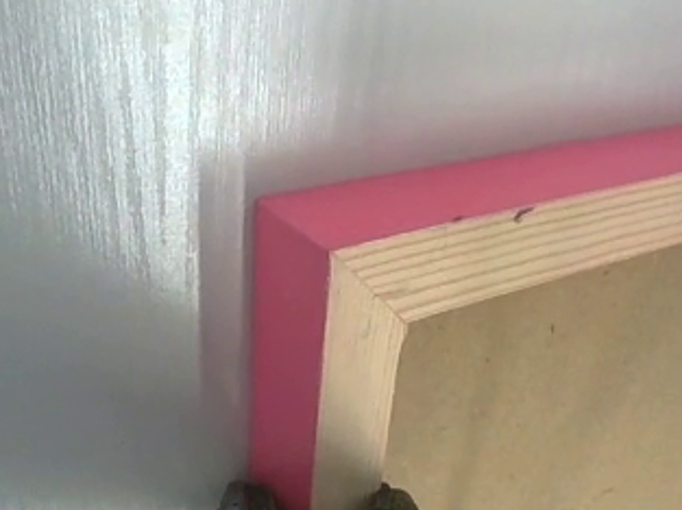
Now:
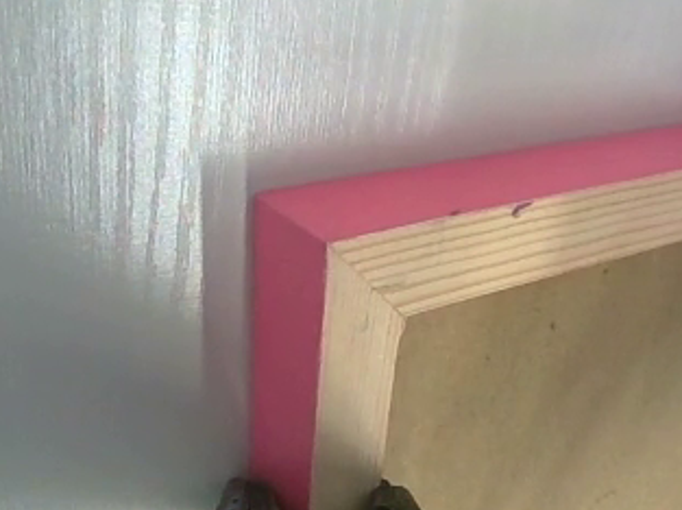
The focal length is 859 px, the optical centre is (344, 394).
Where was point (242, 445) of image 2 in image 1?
moved
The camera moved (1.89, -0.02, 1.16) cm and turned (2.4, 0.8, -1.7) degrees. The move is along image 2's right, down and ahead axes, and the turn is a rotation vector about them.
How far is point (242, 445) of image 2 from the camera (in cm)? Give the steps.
In image 1: it moved, so can't triangulate
Depth by eye ≈ 14.7 cm
